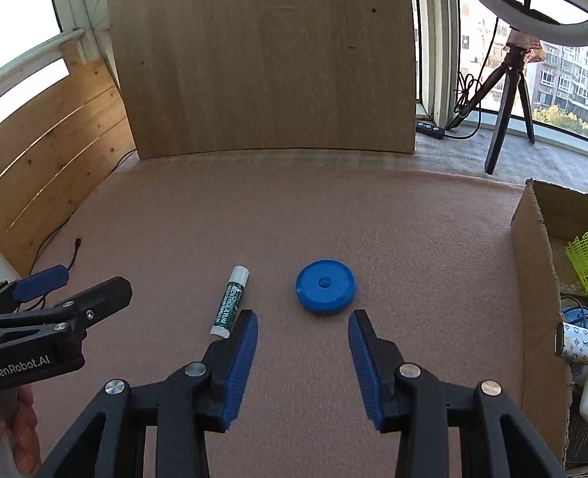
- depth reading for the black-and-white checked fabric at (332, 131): not in the image
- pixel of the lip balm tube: (230, 301)
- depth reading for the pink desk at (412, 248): 247 mm
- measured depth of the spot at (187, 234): 323 mm
